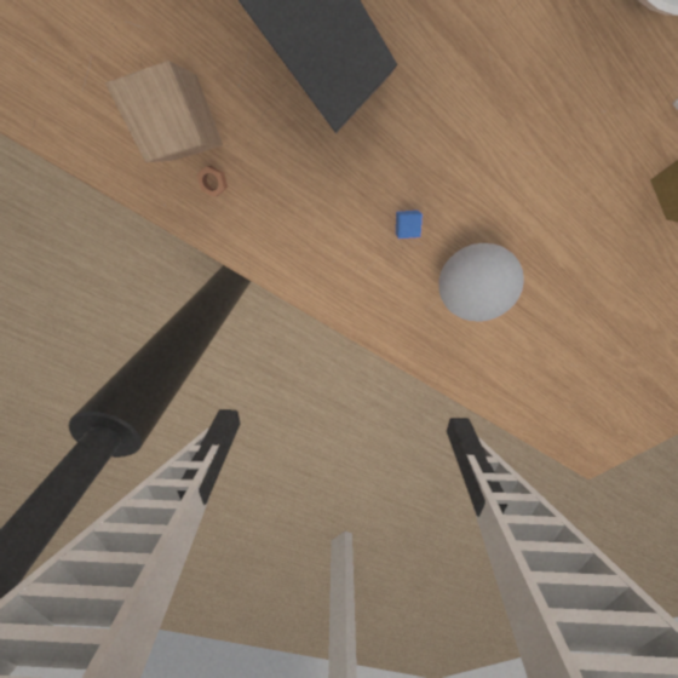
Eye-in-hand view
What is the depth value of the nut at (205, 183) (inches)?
9.6
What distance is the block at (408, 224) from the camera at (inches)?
9.8
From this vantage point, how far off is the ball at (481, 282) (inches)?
9.1
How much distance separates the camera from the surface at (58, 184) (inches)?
32.1
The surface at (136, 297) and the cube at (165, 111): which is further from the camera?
surface at (136, 297)
